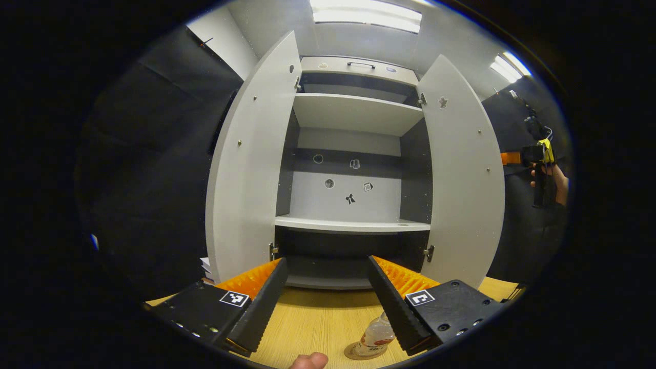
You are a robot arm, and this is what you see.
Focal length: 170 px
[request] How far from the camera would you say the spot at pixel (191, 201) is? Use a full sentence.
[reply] Looking through the camera, the spot at pixel (191, 201) is about 0.597 m away.
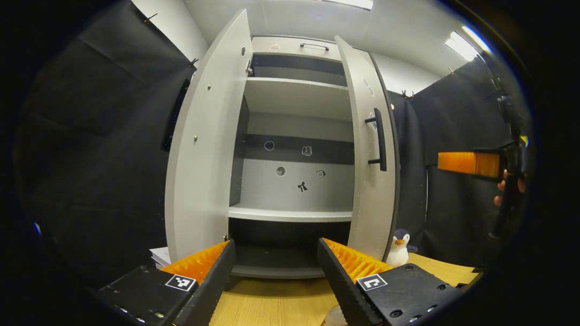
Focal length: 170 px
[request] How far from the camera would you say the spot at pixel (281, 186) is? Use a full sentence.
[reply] Looking through the camera, the spot at pixel (281, 186) is about 0.673 m away.
